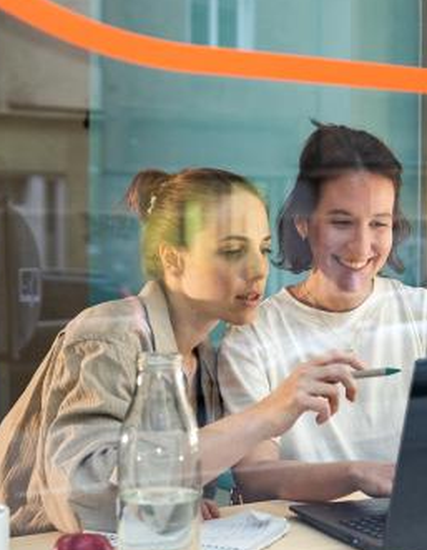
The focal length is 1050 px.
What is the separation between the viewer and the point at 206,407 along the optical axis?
2295mm

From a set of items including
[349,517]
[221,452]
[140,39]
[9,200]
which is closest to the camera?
[349,517]

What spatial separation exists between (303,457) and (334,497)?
0.37 m

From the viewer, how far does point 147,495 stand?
1359mm

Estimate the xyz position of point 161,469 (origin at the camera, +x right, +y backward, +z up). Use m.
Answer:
(-0.07, -1.39, -0.26)

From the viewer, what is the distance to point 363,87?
2.66 meters

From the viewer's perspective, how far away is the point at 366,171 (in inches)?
105

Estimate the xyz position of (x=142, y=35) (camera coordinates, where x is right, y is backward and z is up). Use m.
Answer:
(-0.16, -2.44, 0.55)

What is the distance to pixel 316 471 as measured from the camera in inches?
78.8

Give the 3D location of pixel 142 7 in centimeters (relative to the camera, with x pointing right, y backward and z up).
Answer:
(-17, -248, 62)

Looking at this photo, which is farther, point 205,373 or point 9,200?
point 9,200

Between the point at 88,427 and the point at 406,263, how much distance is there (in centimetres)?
106

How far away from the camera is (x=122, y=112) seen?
2602 mm

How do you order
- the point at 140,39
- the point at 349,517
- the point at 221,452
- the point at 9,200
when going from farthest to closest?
the point at 9,200
the point at 140,39
the point at 221,452
the point at 349,517

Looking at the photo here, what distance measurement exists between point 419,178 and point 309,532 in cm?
138

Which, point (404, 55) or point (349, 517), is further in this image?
point (404, 55)

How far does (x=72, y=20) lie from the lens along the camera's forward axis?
2.61 metres

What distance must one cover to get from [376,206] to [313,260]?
0.78 ft

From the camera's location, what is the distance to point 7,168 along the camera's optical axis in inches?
116

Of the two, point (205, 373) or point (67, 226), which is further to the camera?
point (67, 226)

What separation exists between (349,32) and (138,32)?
0.58 meters

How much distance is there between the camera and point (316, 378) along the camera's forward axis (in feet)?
6.21

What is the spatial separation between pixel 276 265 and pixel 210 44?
0.55 meters
